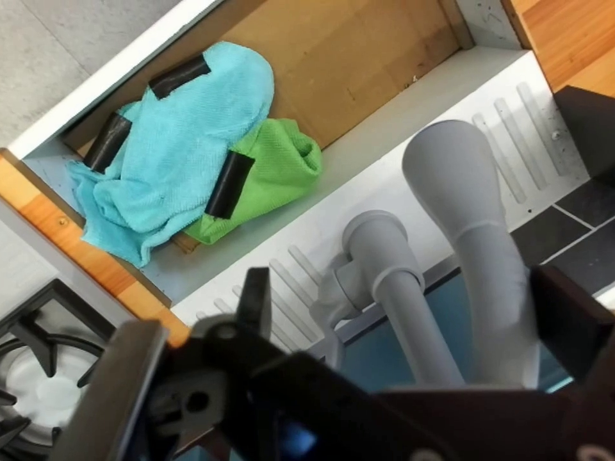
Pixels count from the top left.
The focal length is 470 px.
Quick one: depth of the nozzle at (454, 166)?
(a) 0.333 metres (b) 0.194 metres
b
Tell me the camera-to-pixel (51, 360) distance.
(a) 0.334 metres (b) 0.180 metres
a
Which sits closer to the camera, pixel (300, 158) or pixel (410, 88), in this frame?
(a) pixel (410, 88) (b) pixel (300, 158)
b
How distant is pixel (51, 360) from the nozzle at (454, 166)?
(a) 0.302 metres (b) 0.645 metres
a
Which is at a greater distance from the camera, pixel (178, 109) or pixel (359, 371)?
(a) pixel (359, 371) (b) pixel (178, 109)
b
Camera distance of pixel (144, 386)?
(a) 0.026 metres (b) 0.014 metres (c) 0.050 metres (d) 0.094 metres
d
